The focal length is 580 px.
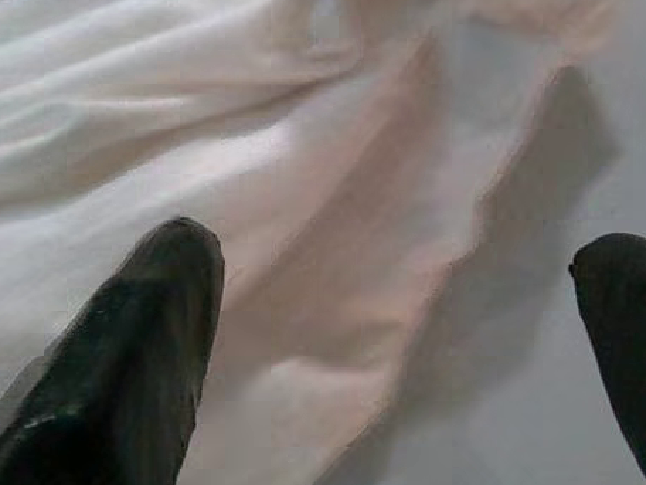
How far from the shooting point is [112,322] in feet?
0.222

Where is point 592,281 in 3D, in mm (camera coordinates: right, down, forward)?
(45, 6, 93)

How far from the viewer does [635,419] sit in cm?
7.9

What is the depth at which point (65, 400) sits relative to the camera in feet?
0.197

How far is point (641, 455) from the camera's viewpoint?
0.079 meters

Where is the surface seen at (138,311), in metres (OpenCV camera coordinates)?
(-0.022, 0.008, 0.071)

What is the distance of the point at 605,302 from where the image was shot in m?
0.088

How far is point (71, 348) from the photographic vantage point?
64 millimetres

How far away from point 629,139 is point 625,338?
7.25 inches

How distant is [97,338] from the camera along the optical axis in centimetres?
6.5

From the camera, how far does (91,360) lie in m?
0.063

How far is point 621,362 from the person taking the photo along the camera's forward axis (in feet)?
0.272

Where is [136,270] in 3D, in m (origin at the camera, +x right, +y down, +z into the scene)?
(-0.024, 0.004, 0.077)

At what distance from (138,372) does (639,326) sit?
0.220ft
